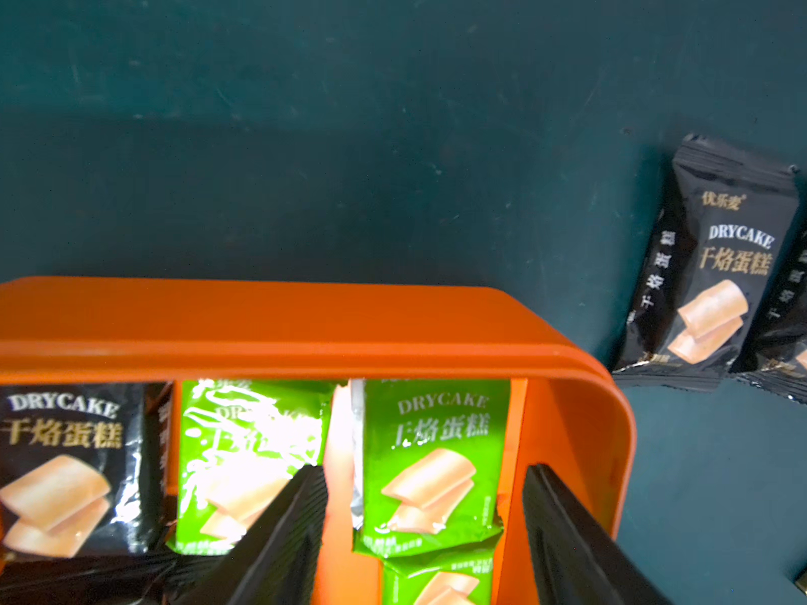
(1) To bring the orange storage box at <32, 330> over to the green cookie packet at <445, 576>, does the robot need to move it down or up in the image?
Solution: Down
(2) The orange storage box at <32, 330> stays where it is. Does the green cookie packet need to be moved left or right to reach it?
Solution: Left
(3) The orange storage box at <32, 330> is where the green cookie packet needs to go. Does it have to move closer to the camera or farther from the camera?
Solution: Closer
